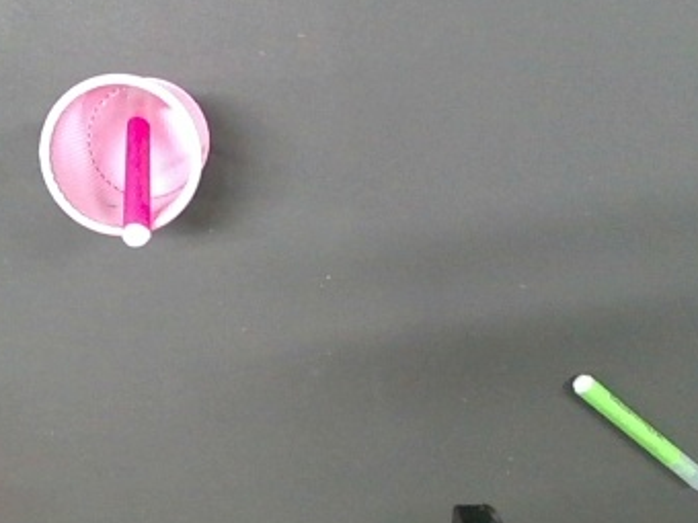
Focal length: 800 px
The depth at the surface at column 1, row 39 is 50 cm.
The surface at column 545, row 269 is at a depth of 57 cm.
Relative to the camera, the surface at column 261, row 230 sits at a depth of 54 cm.
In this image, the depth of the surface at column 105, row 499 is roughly 58 cm.
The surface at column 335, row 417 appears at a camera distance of 58 cm.
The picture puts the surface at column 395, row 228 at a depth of 55 cm.
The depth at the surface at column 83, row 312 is 54 cm.
